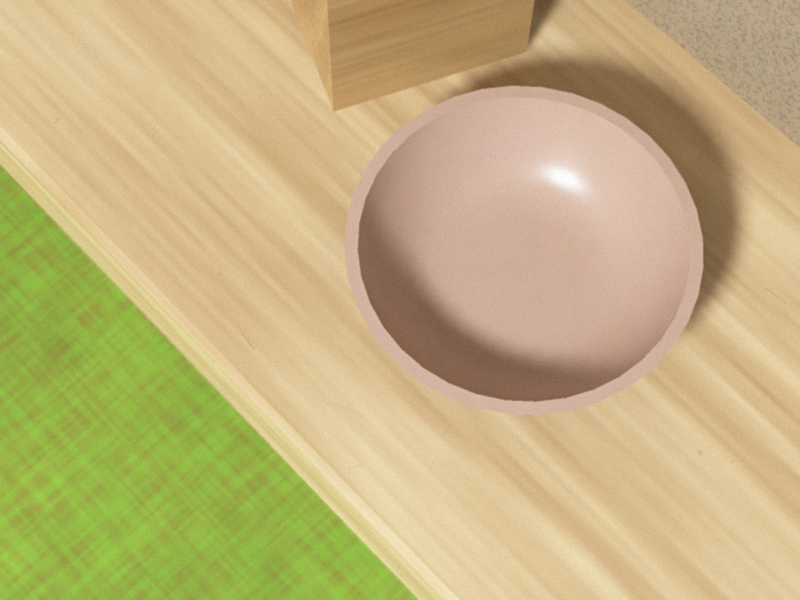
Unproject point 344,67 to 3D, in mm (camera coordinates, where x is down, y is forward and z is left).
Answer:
(-55, 407, 13)

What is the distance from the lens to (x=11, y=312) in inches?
43.57

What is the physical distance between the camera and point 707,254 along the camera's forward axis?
1.349 feet

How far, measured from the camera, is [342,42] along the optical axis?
0.396m

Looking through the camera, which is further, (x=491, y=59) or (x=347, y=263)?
(x=491, y=59)

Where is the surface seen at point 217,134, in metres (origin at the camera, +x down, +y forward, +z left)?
(-0.041, 0.422, 0.045)

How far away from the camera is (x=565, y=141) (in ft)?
1.334

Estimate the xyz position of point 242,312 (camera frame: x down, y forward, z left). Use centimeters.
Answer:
(0.3, 40.4, 3.7)

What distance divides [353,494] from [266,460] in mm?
688

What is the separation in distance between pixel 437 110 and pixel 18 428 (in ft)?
2.406

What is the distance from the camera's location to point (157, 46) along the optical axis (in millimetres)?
431

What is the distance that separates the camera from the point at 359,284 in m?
0.382

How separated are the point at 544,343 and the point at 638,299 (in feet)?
0.079

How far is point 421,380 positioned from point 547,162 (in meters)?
0.069

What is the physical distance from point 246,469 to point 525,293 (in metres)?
0.686

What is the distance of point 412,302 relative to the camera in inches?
15.70

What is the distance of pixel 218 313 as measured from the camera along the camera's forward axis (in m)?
0.404

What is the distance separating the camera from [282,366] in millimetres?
400

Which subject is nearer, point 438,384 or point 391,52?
point 438,384

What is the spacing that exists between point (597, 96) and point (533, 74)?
1.7cm
